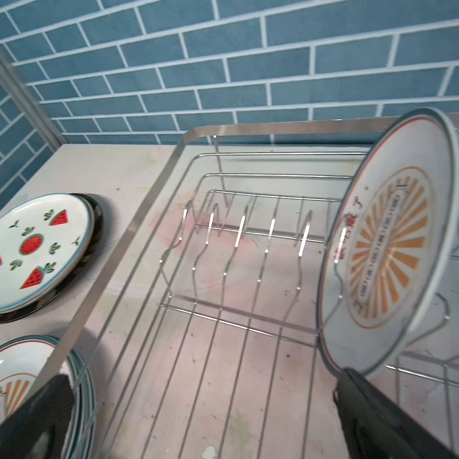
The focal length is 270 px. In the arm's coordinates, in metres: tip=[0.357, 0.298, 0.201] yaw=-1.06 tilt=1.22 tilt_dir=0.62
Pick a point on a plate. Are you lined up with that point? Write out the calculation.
Plate: pixel (26, 251)
Going straight down, the gripper lands at: (260, 446)
Offset right in the picture ≈ -0.321 m
Offset up in the picture ≈ 0.236 m
Picture right, in the arm's axes = (cos(yaw), sin(yaw)) = (cos(-1.06), sin(-1.06)) = (0.489, -0.872)
Picture up, in the arm's axes = (-sin(yaw), cos(yaw)) = (0.872, 0.489)
Move = offset right × picture right + offset up × picture up = -0.321 × (0.489, -0.872) + 0.236 × (0.872, 0.489) = (0.049, 0.395) m
Target = tip + move = (0.357, 0.298) + (0.049, 0.395) = (0.406, 0.693) m
Distance to move = √(0.049² + 0.395²) = 0.398 m
Lined up (within 0.02 m)? 0.398 ≥ 0.02, so no
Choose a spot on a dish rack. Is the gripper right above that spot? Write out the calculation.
Dish rack: pixel (194, 334)
Going straight down, the gripper lands at: (260, 446)
Offset right in the picture ≈ -0.058 m
Offset up in the picture ≈ 0.095 m
Picture right, in the arm's axes = (cos(yaw), sin(yaw)) = (cos(-1.06), sin(-1.06)) = (0.489, -0.872)
Picture up, in the arm's axes = (-sin(yaw), cos(yaw)) = (0.872, 0.489)
Move = offset right × picture right + offset up × picture up = -0.058 × (0.489, -0.872) + 0.095 × (0.872, 0.489) = (0.054, 0.097) m
Target = tip + move = (0.357, 0.298) + (0.054, 0.097) = (0.411, 0.395) m
Distance to move = √(0.054² + 0.097²) = 0.111 m
Lined up (within 0.02 m)? 0.111 ≥ 0.02, so no
